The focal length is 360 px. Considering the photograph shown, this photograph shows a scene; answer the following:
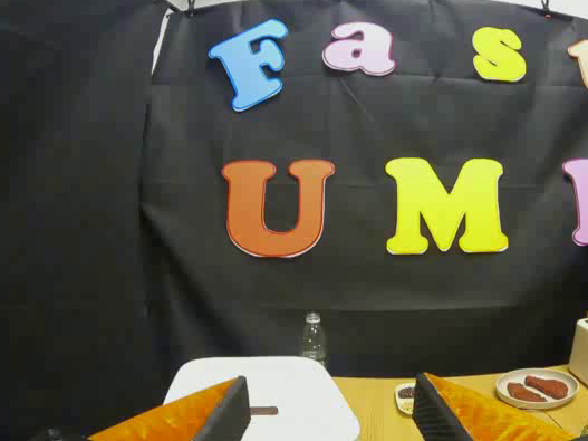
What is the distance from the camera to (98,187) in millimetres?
924

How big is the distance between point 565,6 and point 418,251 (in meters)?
1.38

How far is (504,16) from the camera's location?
93.2 cm

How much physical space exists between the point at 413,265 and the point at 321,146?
0.48 meters

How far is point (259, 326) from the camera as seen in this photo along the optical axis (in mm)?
1015

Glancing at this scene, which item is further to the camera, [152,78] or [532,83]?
[152,78]

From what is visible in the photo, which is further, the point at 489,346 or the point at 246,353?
the point at 246,353

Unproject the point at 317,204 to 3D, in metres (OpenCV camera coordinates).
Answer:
(0.067, -0.052, 1.031)

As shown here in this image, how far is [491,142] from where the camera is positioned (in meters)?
0.92

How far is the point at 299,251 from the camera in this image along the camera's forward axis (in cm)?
102.3

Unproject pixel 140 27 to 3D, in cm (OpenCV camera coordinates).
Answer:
(-57.2, -76.1, 99.9)

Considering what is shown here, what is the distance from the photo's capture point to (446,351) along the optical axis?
33.53 inches

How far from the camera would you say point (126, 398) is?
897 millimetres

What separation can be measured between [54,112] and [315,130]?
78.2 cm

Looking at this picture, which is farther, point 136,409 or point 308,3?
point 308,3

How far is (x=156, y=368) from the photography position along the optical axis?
3.427 ft

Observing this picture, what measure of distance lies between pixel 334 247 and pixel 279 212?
20.1 cm

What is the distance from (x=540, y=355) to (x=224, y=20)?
1.68 m

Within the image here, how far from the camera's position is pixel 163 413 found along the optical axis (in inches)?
4.08

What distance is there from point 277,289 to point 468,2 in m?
1.34

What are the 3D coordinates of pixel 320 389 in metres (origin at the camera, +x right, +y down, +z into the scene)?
(0.028, 0.250, 0.417)
